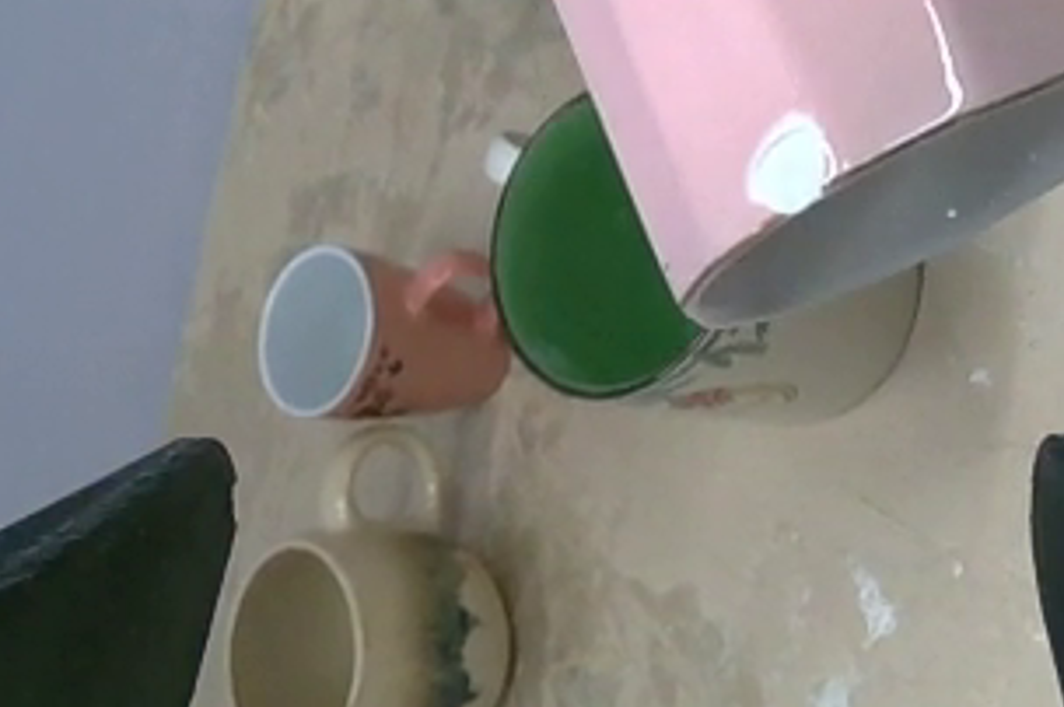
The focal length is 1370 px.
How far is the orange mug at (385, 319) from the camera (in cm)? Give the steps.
Real span: about 6.1 cm
Edge pixels: (385, 260), (385, 414)
Span in pixels = 414 - 260 = 154 px
Distance from the camera = focal length * real span / span in pixels = 1370 * 6.1 / 154 = 54.3 cm
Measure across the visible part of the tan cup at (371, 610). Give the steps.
Real span: about 10.8 cm
Edge pixels: (230, 678), (476, 561)
Span in pixels = sqrt((476 - 230)^2 + (678 - 561)^2) = 272 px
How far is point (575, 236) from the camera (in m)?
0.47
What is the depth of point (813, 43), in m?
0.18
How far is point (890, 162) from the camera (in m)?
0.18
